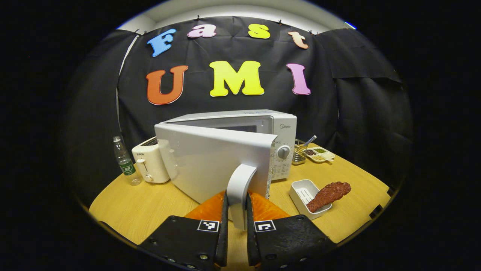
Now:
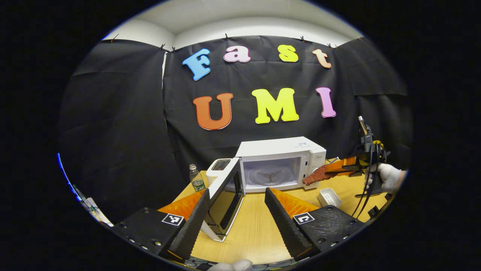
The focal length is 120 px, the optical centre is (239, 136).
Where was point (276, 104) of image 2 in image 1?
[237, 76]
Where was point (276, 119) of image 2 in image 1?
[235, 92]
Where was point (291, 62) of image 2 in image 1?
[261, 39]
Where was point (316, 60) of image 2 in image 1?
[291, 40]
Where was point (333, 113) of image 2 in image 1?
[307, 91]
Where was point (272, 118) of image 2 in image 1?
[230, 91]
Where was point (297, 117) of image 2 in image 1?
[261, 91]
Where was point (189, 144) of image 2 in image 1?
[137, 124]
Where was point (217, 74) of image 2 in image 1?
[176, 49]
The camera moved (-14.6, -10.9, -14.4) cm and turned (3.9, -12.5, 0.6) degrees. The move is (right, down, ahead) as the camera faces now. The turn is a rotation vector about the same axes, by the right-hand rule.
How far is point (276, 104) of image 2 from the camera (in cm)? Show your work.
In image 1: (237, 76)
Lens distortion: too large to triangulate
Depth by eye ≈ 83.8 cm
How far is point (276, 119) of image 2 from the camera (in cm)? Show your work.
In image 1: (235, 92)
Lens distortion: too large to triangulate
Depth by eye ≈ 85.1 cm
